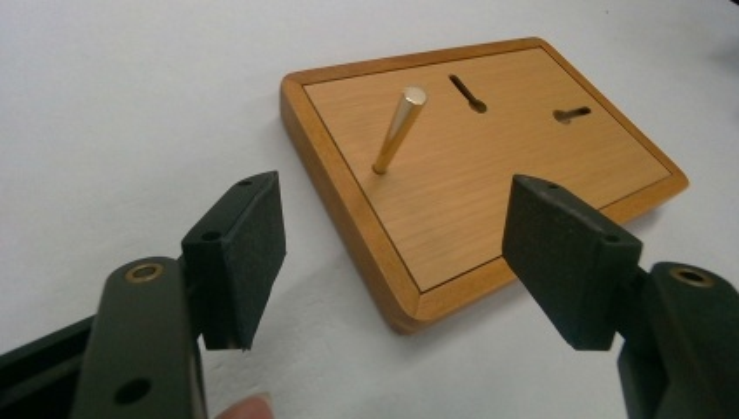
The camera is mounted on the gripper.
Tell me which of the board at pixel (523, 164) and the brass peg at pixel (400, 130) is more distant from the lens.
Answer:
board
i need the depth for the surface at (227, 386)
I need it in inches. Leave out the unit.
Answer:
4.4
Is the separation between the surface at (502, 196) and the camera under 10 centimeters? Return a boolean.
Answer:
false
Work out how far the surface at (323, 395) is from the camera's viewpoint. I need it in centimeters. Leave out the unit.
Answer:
11.7
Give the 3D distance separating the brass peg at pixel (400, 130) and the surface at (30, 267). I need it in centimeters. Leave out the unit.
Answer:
12.6
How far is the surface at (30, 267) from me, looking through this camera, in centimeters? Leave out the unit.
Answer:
11.9
